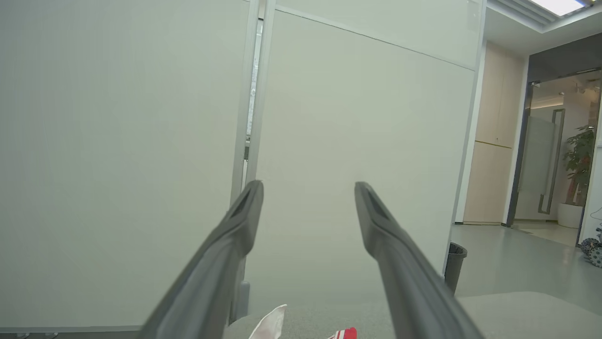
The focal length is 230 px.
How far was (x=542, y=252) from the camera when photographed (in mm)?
2424

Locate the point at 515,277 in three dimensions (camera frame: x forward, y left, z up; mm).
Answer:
(1828, -1802, -911)

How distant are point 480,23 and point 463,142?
59.5 centimetres

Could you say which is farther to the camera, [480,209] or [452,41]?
[480,209]

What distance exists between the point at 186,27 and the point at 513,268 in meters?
2.966

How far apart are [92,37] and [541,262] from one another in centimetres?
363.4

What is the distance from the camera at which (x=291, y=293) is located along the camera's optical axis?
92.4 cm

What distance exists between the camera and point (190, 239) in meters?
0.812

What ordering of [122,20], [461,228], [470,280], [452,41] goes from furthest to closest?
[461,228] > [470,280] > [452,41] > [122,20]

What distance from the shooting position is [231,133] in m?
0.825

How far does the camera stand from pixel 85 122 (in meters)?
0.691

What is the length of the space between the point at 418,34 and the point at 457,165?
644 mm

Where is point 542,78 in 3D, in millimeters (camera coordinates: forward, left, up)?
(3107, -3471, 1276)

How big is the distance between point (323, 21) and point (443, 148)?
31.06 inches

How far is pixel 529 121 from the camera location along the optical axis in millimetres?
3234

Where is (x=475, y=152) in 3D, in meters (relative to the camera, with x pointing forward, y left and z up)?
(3.097, -2.407, 0.214)

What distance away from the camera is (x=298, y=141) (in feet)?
2.936

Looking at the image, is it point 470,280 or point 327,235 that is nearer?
point 327,235

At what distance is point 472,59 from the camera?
1116 mm

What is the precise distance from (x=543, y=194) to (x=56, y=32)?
17.530 feet

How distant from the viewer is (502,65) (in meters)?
3.131

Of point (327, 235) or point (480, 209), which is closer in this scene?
point (327, 235)

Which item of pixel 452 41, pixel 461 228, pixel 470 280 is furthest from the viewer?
pixel 461 228
